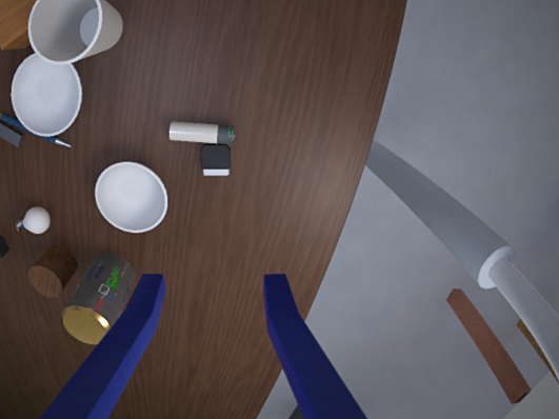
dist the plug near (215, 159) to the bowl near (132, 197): 0.119 m
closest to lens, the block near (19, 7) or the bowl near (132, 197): the block
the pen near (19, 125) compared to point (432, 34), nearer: the pen near (19, 125)
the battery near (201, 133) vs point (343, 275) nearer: the battery near (201, 133)
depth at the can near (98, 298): 0.331 m
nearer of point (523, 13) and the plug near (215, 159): the plug near (215, 159)
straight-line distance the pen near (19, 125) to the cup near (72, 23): 0.150 m
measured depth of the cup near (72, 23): 0.263 m
